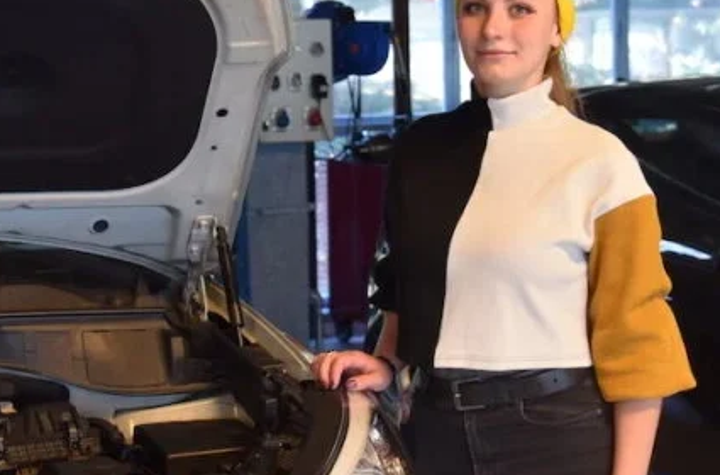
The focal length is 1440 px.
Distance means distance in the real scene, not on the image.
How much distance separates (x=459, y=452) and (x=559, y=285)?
0.29 m

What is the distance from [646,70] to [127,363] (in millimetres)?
11275

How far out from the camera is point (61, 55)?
8.53ft

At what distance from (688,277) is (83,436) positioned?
196 centimetres

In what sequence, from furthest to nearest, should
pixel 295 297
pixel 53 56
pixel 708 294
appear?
pixel 295 297, pixel 708 294, pixel 53 56

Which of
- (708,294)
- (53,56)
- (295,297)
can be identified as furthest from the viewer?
(295,297)

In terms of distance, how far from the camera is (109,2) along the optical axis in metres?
2.52

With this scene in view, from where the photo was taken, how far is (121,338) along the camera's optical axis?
2663 mm

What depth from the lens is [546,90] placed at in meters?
2.09

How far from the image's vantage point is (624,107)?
426 cm

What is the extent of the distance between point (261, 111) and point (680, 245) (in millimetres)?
1631

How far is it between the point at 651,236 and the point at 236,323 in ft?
2.99

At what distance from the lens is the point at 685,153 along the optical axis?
13.2 feet

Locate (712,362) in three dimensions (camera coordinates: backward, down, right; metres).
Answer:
(-3.71, 0.31, 0.88)

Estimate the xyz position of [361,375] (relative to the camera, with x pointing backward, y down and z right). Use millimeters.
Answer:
(-2231, 212, 1)

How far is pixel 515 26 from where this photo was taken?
6.61 ft

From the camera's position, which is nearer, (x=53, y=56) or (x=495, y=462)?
(x=495, y=462)

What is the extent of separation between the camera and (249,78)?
266cm

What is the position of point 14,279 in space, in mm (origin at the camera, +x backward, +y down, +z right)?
(-2774, 82, -675)

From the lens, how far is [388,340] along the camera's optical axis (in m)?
2.31

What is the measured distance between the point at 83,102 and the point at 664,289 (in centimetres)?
118

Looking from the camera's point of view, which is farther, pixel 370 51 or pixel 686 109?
pixel 370 51

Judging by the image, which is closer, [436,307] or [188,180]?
[436,307]
